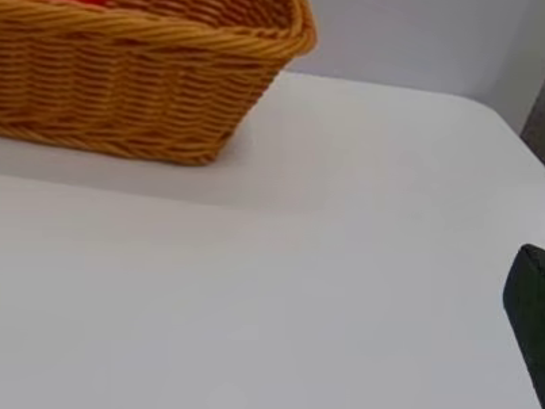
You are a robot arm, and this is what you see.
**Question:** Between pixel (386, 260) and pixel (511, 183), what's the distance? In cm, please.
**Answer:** About 15.3 cm.

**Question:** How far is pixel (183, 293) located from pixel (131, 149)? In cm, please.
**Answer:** About 12.6 cm.

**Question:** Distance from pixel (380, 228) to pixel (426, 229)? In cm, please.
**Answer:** About 2.6 cm.

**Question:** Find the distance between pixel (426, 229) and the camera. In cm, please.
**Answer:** About 49.4 cm.

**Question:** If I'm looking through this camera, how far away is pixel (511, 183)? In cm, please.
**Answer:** About 57.5 cm.

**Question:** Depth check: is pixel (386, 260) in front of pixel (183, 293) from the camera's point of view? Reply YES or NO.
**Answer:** NO.

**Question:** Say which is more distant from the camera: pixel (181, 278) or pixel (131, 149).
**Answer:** Pixel (131, 149).

